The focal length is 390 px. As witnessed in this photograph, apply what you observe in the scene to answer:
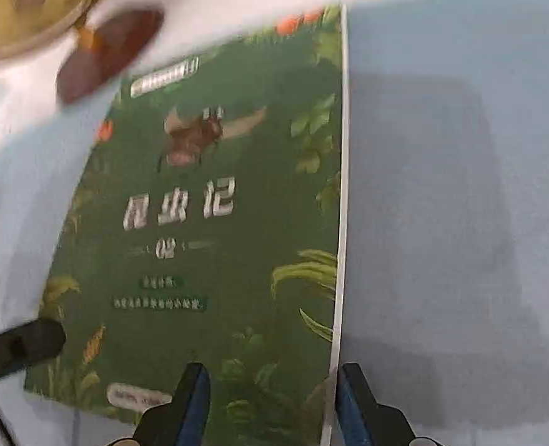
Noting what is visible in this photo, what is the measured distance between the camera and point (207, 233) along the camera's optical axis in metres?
0.174

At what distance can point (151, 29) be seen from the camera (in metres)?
0.326

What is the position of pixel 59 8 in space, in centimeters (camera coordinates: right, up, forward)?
(-15.9, 16.9, 22.7)

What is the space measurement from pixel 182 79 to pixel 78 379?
197 millimetres

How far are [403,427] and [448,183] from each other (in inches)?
4.08

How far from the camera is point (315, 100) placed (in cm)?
18.5

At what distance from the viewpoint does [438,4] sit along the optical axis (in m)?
0.202

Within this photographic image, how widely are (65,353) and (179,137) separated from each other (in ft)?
0.458

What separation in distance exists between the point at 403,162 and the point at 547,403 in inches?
4.45

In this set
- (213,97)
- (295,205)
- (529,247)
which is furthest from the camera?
(213,97)

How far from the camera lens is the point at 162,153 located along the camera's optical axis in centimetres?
21.5

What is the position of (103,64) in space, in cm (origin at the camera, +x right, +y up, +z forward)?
(-15.6, 15.3, 31.6)

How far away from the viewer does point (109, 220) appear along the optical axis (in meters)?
0.212

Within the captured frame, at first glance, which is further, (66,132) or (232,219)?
(66,132)

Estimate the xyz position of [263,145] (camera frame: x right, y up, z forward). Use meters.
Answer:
(-0.005, 0.037, 0.184)

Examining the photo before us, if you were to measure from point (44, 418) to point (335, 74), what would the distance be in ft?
0.852

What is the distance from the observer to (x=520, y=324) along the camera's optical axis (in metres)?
0.115

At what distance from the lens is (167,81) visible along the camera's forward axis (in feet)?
0.828

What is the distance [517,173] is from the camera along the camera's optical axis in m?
0.138

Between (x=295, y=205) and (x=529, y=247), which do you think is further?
(x=295, y=205)

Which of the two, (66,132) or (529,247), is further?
(66,132)

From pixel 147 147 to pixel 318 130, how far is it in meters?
0.108

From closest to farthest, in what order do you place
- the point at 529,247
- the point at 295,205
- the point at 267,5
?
the point at 529,247
the point at 295,205
the point at 267,5
